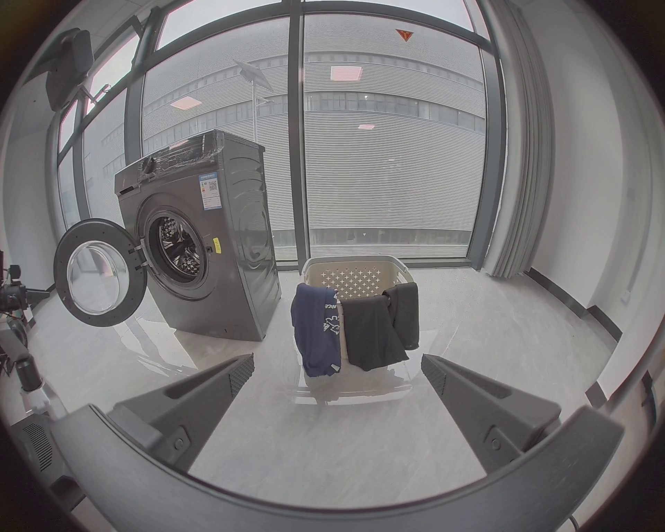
How far off is point (260, 255) from whoever took this picture? Reply in plain English.
769 mm or so.
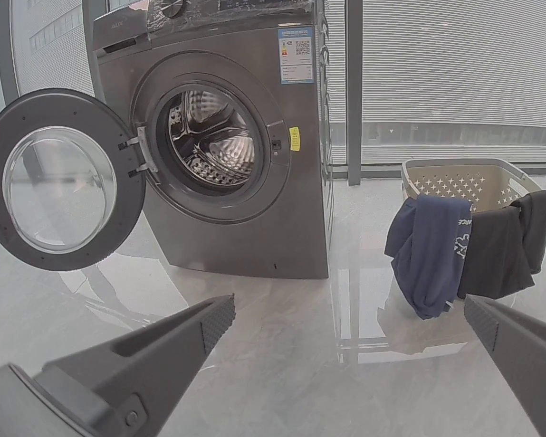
How far off is point (339, 27) from whoever took this picture? Reply in plain English.
874 mm or so.
